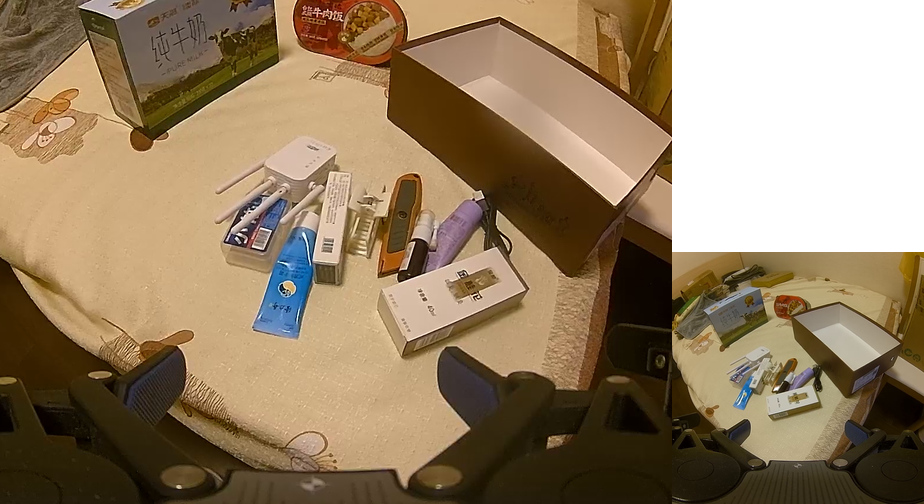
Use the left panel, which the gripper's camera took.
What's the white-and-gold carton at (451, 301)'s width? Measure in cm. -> From the image, the width of the white-and-gold carton at (451, 301) is estimated at 6.7 centimetres.
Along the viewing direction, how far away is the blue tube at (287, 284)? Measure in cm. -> The distance between the lens and the blue tube at (287, 284) is 45.1 centimetres.
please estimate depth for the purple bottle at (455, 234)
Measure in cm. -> The purple bottle at (455, 234) is at a depth of 46.6 centimetres.
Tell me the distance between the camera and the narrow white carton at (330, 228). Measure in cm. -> The range from the camera to the narrow white carton at (330, 228) is 45.3 centimetres.
